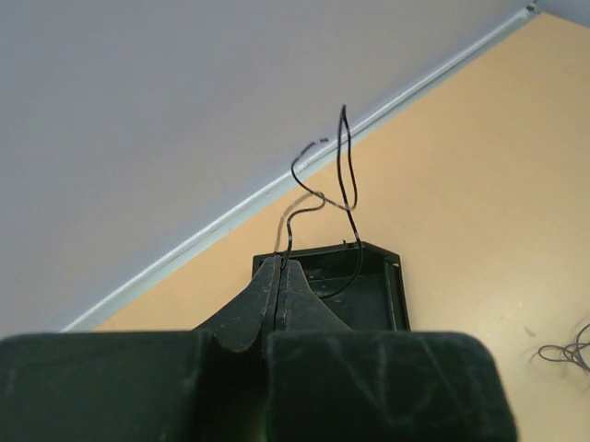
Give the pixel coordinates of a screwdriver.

I don't see any screwdriver in this image.

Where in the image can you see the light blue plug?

I can't tell, because I don't see any light blue plug.

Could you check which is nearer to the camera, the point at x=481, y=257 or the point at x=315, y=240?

the point at x=481, y=257

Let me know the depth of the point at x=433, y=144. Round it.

approx. 56 cm

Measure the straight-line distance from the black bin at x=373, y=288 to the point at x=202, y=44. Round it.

approx. 36 cm

